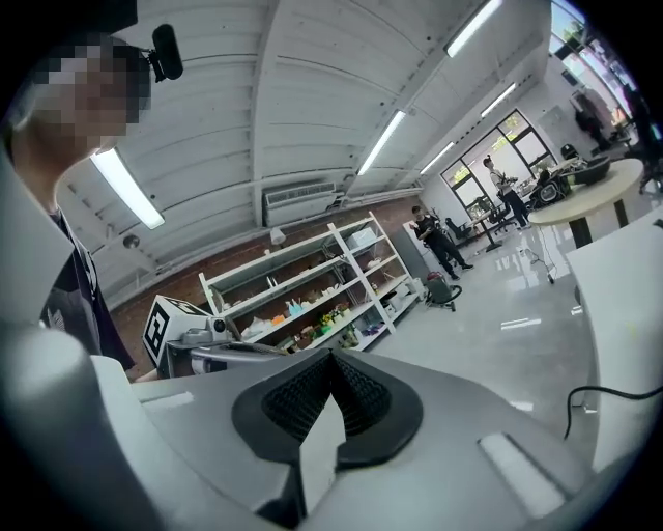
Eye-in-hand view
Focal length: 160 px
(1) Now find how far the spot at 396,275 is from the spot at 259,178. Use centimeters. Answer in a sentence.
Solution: The straight-line distance between the spot at 259,178 and the spot at 396,275 is 319.7 centimeters.
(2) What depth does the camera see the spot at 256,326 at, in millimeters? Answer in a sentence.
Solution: From the lens, the spot at 256,326 is about 1895 millimeters away.
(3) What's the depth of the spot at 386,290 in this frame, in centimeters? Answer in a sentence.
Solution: The distance from the camera to the spot at 386,290 is 250.5 centimeters.
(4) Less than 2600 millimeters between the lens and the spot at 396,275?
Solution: No
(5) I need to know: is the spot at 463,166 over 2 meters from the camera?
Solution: Yes
